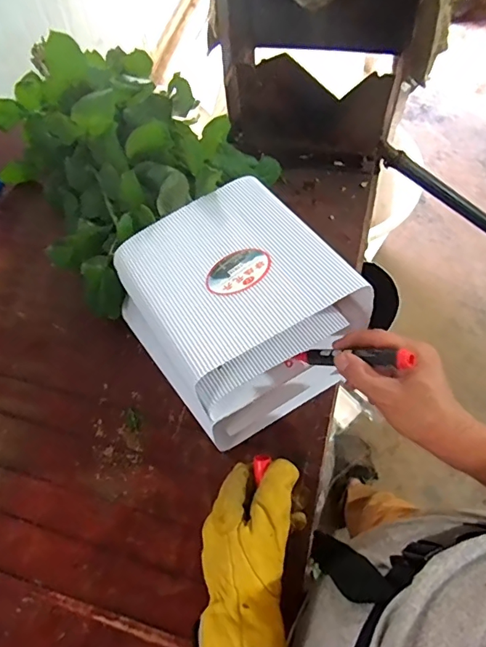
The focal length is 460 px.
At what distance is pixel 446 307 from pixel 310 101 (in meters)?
0.95

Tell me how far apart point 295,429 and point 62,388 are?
0.29 metres

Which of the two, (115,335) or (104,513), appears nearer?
(104,513)

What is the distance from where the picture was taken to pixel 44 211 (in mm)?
724

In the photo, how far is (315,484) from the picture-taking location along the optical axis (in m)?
0.49

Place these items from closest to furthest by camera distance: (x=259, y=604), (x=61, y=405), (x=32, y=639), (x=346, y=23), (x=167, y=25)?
1. (x=259, y=604)
2. (x=32, y=639)
3. (x=61, y=405)
4. (x=346, y=23)
5. (x=167, y=25)

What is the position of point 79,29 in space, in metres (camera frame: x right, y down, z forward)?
(-0.573, -1.030, 1.635)

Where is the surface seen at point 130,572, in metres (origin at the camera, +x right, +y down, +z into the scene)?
(-0.116, 0.259, 0.466)

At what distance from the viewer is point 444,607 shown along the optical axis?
0.887ft

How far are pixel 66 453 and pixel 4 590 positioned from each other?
147 mm

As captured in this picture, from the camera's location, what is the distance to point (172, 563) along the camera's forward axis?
465 millimetres

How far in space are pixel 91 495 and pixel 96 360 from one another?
0.17m

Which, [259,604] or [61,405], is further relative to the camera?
[61,405]

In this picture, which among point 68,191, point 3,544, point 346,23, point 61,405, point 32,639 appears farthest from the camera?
point 346,23

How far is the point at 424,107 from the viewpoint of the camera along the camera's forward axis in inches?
76.59

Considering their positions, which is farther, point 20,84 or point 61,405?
point 20,84

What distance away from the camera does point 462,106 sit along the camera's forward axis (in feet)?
6.36

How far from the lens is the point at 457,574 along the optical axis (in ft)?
0.94

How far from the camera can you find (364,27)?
2.764 ft

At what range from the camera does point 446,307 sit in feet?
4.65

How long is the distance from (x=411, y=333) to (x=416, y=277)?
0.19 meters

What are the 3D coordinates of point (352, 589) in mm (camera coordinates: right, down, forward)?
(79, 194, 331)

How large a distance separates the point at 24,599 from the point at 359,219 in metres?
0.62
